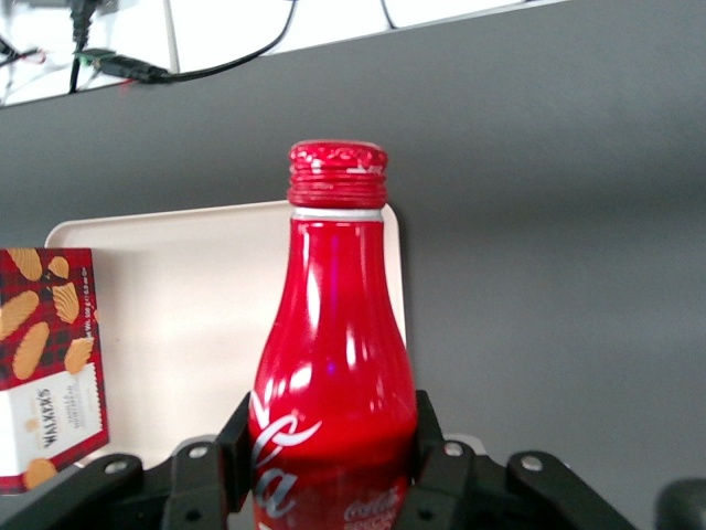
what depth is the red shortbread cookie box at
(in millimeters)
376
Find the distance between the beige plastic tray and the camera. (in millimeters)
437
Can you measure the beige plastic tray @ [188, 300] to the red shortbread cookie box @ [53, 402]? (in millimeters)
143
